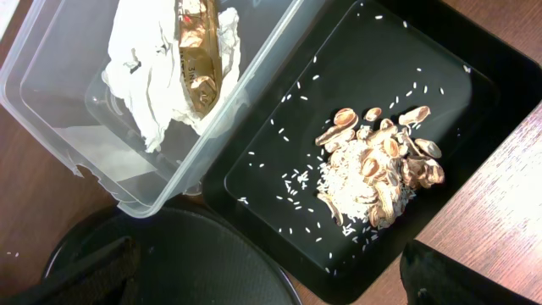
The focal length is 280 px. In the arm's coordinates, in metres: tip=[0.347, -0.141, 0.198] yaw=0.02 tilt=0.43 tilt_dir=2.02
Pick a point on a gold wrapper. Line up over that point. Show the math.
Gold wrapper: at (198, 13)
Where the gripper would land: (305, 177)
Offset right in the image ≈ -0.105 m
Offset up in the image ≈ 0.165 m
Image right, in the arm's axes = (cos(yaw), sin(yaw)) = (cos(0.02), sin(0.02)) = (1.000, 0.020)
Image up, in the arm's axes = (-sin(yaw), cos(yaw)) = (-0.020, 1.000)
Move = offset right × image right + offset up × image up = -0.105 × (1.000, 0.020) + 0.165 × (-0.020, 1.000) = (-0.108, 0.163) m
Target = tip + move = (0.347, -0.141) + (-0.108, 0.163) = (0.239, 0.022) m
Length of the move = √((-0.108)² + 0.163²) = 0.196 m
Already lined up (within 0.02 m)? 0.196 ≥ 0.02, so no
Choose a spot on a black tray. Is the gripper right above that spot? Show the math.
Black tray: at (371, 53)
Where the gripper would land: (305, 177)
Offset right in the image ≈ 0.065 m
Offset up in the image ≈ 0.125 m
Image right, in the arm's axes = (cos(yaw), sin(yaw)) = (cos(0.02), sin(0.02)) = (1.000, 0.020)
Image up, in the arm's axes = (-sin(yaw), cos(yaw)) = (-0.020, 1.000)
Move = offset right × image right + offset up × image up = 0.065 × (1.000, 0.020) + 0.125 × (-0.020, 1.000) = (0.062, 0.126) m
Target = tip + move = (0.347, -0.141) + (0.062, 0.126) = (0.409, -0.015) m
Length of the move = √(0.062² + 0.126²) = 0.140 m
Lined up (within 0.02 m)? 0.140 ≥ 0.02, so no
